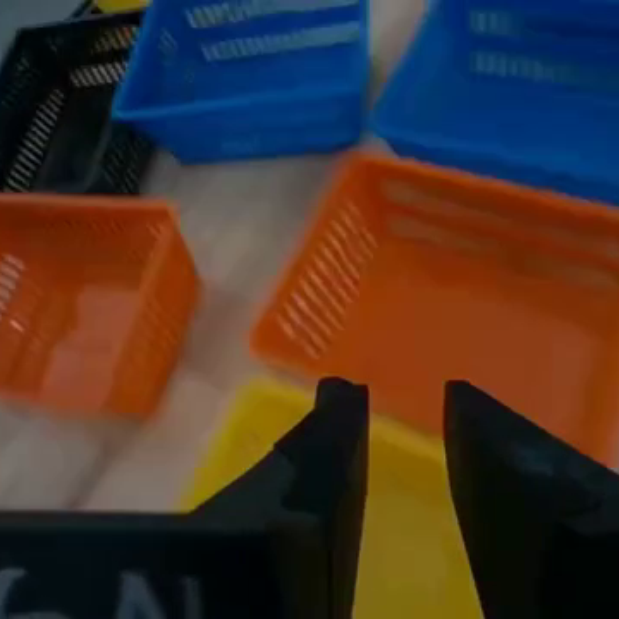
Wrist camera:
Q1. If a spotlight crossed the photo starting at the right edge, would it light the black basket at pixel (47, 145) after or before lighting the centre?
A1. After.

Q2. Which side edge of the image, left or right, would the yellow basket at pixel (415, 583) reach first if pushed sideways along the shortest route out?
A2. Right.

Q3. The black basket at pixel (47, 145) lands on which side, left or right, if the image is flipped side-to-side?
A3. Right.

